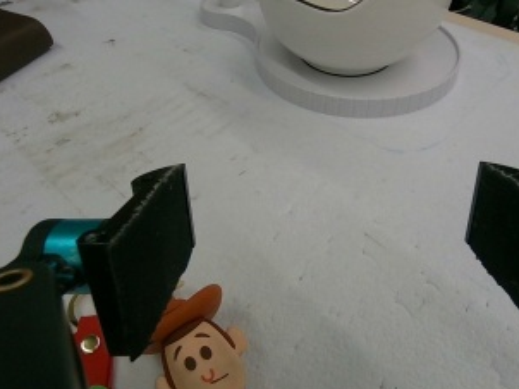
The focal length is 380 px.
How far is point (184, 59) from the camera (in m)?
0.32
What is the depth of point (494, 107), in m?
0.27
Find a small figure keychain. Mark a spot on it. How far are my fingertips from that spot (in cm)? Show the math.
Where the fingertips would meet: pixel (330, 228), depth ≈ 11.2 cm
Small figure keychain: pixel (200, 350), depth ≈ 12.9 cm
Ahead = object depth − fingertip depth = 12.9 − 11.2 = 1.7 cm
Right of the fingertips ≈ -4.4 cm
Down from the fingertips ≈ 4.3 cm
Straight-line distance = √(ahead² + right² + down²) = √(1.7² + (-4.4)² + 4.3²) = 6.4 cm
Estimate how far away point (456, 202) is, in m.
0.21
